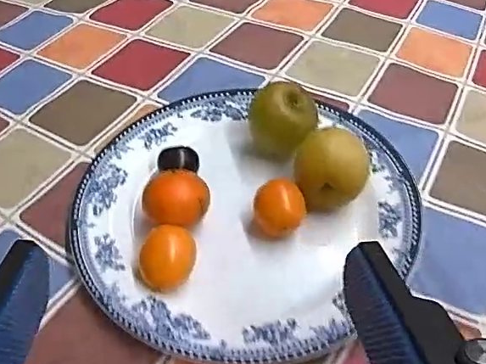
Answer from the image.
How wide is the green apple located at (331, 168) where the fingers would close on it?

1.8 inches

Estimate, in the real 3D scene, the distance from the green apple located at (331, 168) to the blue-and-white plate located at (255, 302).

3.5 inches

